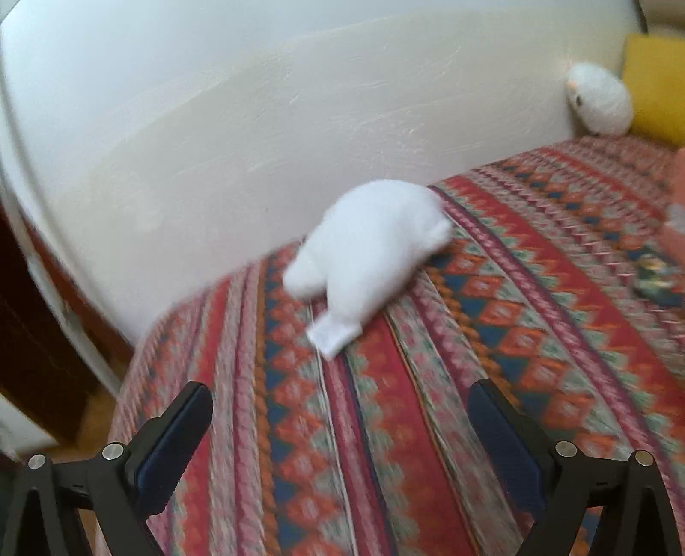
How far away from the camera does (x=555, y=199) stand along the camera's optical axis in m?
0.33

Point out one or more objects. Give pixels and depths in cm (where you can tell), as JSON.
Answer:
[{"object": "patterned bedspread", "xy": [385, 428], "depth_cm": 22.3}, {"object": "yellow cushion", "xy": [655, 86]}, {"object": "white wall", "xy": [257, 128], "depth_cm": 46.4}, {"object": "white plush toy", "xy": [368, 252], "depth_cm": 29.7}]

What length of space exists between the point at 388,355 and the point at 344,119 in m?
0.41

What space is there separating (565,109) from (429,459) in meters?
0.76

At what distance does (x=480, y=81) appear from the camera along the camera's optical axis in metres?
0.43

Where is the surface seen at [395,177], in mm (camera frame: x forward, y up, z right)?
(538, 214, 111)

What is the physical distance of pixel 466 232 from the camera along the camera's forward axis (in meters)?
0.35

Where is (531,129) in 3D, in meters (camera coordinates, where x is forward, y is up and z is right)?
(0.491, 0.352, 0.425)

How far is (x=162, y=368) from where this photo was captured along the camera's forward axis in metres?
0.40

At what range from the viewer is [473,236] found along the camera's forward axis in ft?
1.13

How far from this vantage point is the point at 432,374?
242 mm

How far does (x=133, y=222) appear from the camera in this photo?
50.5 centimetres

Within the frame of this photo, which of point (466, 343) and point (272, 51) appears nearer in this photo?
point (466, 343)

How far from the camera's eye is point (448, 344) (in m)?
0.25

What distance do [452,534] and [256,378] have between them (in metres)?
0.25

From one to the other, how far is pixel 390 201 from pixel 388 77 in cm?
30.6

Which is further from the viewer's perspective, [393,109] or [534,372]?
[393,109]

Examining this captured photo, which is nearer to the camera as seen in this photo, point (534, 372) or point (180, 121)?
point (534, 372)
